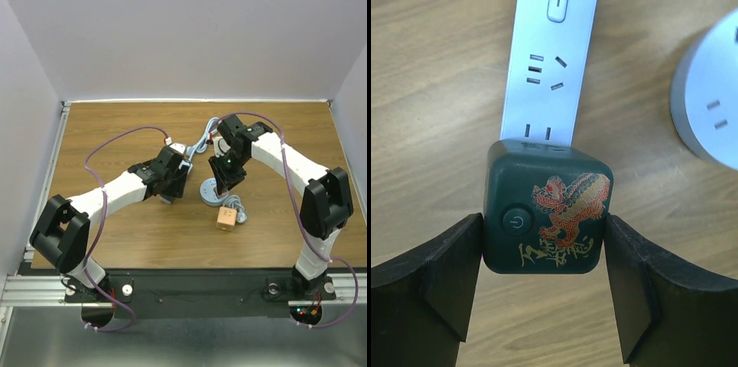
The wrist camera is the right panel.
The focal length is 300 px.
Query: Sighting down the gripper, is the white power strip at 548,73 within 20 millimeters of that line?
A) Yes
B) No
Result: B) No
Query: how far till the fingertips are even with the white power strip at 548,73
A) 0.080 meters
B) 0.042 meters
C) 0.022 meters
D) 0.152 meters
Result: A) 0.080 meters
